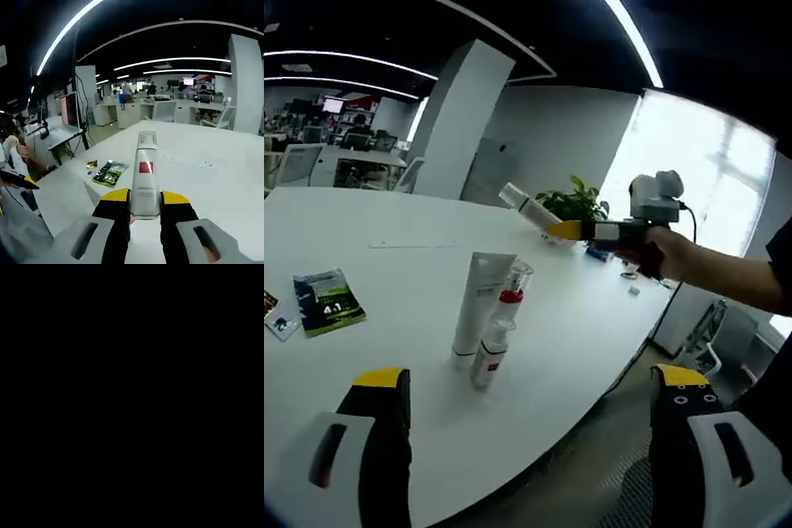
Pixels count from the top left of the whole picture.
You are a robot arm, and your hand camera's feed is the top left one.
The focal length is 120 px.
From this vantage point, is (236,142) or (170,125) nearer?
(236,142)

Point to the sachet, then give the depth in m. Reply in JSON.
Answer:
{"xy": [107, 171], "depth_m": 0.494}

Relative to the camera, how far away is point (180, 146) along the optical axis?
0.628 metres

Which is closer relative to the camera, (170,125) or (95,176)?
(95,176)

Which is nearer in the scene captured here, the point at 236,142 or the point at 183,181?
the point at 183,181

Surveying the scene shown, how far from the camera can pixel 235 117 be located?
5.980 ft

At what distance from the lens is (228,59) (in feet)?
9.493

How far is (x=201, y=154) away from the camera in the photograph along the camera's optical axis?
524mm

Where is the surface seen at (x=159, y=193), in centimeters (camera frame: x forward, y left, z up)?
(9.8, -2.5, -5.9)

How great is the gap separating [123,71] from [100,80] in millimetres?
1230

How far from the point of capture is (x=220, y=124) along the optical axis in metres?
1.383

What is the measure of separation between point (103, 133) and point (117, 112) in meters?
0.726

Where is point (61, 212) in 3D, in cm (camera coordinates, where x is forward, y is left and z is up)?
(28.3, 26.6, -27.8)

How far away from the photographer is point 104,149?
712mm

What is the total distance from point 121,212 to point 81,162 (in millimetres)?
610

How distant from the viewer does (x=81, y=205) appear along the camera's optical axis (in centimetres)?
32.4

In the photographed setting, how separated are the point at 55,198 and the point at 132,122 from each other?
8.824 ft

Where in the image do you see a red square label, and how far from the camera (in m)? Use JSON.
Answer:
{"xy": [146, 167], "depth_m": 0.122}

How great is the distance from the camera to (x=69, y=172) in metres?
0.511
